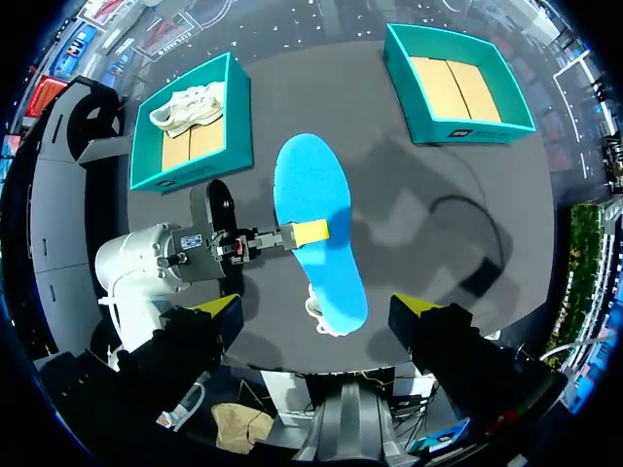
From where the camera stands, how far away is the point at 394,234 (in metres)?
0.464

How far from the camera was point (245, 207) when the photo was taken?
51.1cm

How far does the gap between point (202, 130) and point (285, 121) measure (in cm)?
26.9

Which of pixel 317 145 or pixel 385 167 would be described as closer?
pixel 317 145

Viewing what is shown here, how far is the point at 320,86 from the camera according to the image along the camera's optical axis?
0.468m

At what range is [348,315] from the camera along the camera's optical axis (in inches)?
9.53

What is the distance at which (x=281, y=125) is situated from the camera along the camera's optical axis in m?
0.488

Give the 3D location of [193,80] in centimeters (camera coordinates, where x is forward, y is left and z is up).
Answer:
(40.2, 34.9, 41.0)

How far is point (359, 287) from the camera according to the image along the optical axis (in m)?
0.240

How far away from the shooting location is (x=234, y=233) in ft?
0.649

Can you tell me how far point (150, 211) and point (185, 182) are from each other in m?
0.231

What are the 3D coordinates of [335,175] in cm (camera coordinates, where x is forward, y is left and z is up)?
(23.7, -2.3, 5.7)

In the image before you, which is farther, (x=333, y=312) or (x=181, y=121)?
(x=181, y=121)

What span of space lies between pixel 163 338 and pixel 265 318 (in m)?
0.521

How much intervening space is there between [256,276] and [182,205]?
32.2 centimetres

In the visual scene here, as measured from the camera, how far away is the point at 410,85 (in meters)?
0.343

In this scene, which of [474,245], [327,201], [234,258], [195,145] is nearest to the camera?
[234,258]

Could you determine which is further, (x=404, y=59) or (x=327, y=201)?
(x=404, y=59)

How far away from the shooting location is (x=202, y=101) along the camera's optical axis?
0.431 meters

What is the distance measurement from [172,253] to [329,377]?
3.079 feet

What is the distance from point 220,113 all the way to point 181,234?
45.8 cm

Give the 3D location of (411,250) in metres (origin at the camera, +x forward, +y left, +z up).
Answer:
(0.460, -0.230, -0.064)

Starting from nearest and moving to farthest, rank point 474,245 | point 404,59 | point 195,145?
point 404,59
point 474,245
point 195,145
